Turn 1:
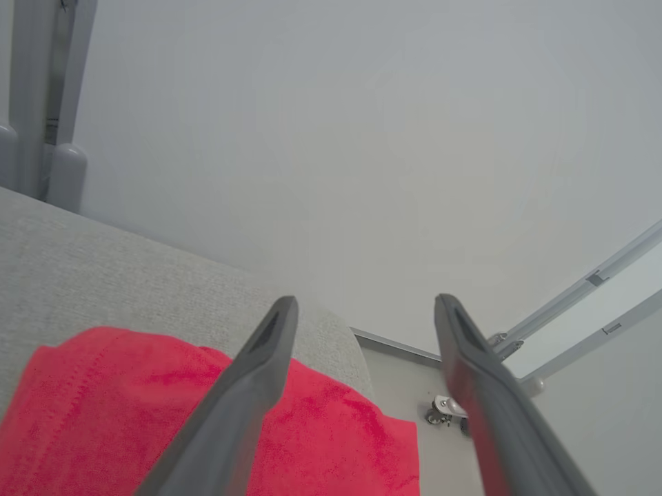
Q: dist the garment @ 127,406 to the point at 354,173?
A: 17.8 in
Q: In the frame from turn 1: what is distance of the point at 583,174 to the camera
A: 21.5 in
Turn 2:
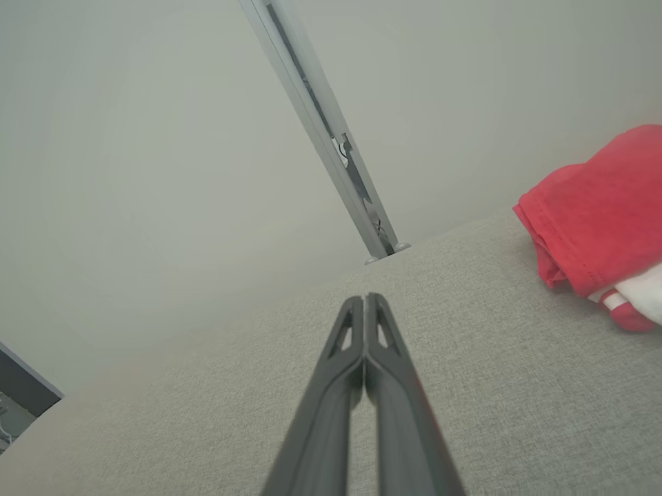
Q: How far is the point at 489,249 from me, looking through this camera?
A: 13.6 in
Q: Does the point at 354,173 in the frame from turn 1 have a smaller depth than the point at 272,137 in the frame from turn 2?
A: yes
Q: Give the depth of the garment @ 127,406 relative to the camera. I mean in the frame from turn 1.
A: 5.7 in
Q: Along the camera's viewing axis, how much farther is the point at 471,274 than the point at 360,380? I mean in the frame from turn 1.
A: 14.6 in
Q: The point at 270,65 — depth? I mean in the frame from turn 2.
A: 24.8 in
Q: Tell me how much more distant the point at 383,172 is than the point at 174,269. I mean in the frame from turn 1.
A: 9.7 in
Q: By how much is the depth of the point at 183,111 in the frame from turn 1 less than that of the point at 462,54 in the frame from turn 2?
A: 4.2 in
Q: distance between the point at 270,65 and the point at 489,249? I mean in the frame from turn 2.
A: 20.5 in
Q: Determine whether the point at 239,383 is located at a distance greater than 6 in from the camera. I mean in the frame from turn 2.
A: yes
